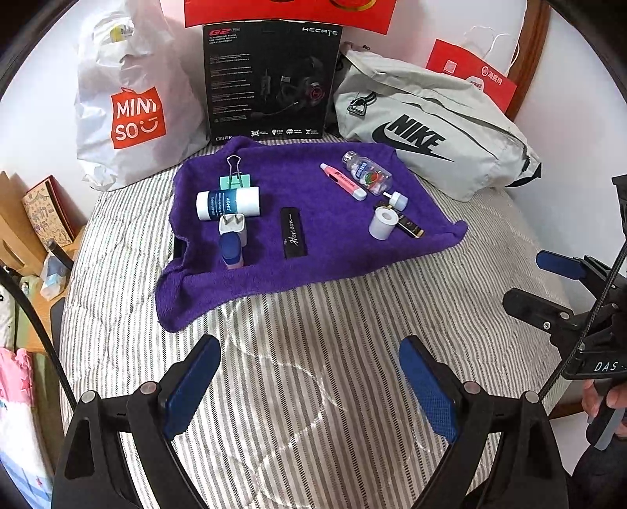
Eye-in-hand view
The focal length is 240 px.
<question>In three-dimensional space, how far apart are point <446, 231> and point <455, 165>?</question>
<answer>approx. 0.149 meters</answer>
<question>What's the distance to point <455, 165> from the camera position?</question>
<answer>approx. 0.319 meters</answer>
<question>Would you say point <110, 351> lies more than 0.12 meters from where the camera is?</question>
<answer>yes</answer>
<question>Which lies at the greater depth: point <417, 160> or point <274, 86>?</question>
<answer>point <417, 160></answer>
